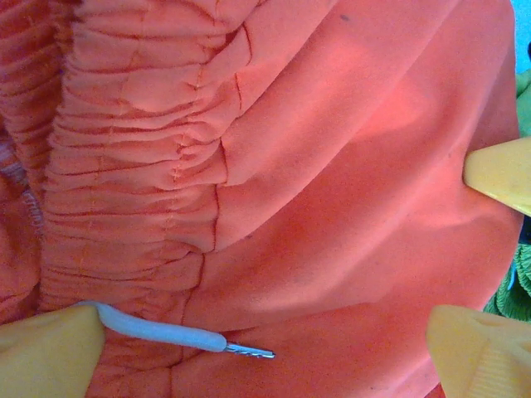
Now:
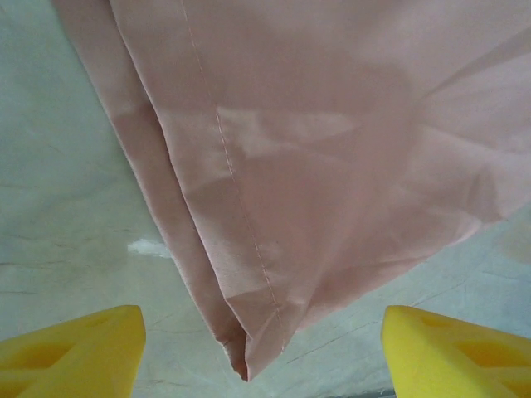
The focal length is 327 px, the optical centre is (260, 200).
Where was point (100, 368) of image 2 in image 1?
on the gripper
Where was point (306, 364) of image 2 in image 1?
out of view
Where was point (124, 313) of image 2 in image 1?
on the gripper
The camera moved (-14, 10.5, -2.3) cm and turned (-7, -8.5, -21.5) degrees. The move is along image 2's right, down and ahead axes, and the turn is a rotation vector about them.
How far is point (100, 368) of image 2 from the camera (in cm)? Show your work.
Match in image 1: it moves with the camera, so can't triangulate
Depth by eye ≈ 7.0 cm
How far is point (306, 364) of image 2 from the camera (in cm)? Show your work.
Match in image 1: out of view, so can't triangulate
Depth by eye ≈ 16.9 cm
